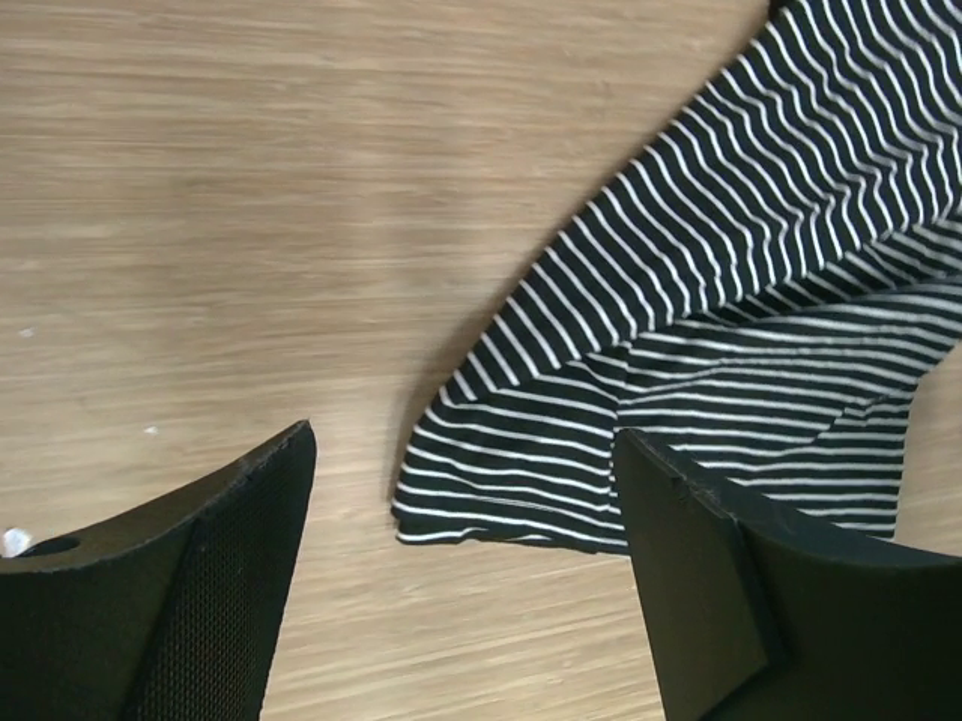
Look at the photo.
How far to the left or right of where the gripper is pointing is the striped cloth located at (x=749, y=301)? 0.138 metres to the right, roughly.
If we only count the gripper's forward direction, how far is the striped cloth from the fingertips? It's 0.130 metres.
